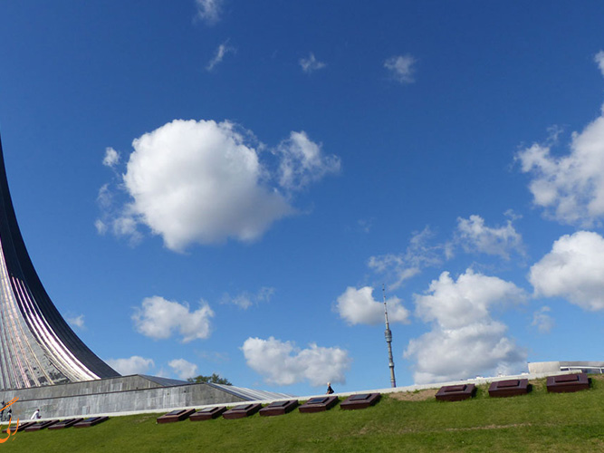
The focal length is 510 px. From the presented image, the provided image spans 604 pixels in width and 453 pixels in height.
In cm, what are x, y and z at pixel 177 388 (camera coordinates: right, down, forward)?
(-618, 804, 2515)

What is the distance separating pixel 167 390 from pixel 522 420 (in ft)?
59.3

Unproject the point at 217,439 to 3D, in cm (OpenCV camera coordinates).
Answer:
(-249, 628, 1494)

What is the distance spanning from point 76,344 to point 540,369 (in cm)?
3695

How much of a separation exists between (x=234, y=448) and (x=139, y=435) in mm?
4627

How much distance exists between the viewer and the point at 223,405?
764 inches

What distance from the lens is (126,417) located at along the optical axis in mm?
19776

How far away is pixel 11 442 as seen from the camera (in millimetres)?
18849

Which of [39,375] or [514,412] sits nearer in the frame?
[514,412]

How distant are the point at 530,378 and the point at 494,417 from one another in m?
3.78

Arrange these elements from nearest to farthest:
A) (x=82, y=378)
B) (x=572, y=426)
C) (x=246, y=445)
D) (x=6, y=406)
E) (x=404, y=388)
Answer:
1. (x=572, y=426)
2. (x=246, y=445)
3. (x=404, y=388)
4. (x=6, y=406)
5. (x=82, y=378)

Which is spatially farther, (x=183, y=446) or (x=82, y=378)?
(x=82, y=378)

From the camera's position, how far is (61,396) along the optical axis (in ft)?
93.7

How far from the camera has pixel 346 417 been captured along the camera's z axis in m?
15.1

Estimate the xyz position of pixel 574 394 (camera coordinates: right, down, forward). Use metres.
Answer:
(7.39, 4.56, 14.00)

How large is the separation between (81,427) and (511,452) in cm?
1568

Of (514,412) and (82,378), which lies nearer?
(514,412)

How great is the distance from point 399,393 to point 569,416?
18.1ft

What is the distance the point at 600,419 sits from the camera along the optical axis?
1199cm

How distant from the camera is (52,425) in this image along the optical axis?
20260 millimetres

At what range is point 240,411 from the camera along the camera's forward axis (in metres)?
17.0

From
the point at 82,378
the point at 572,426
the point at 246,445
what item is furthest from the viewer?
the point at 82,378

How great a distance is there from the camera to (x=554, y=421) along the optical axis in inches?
479
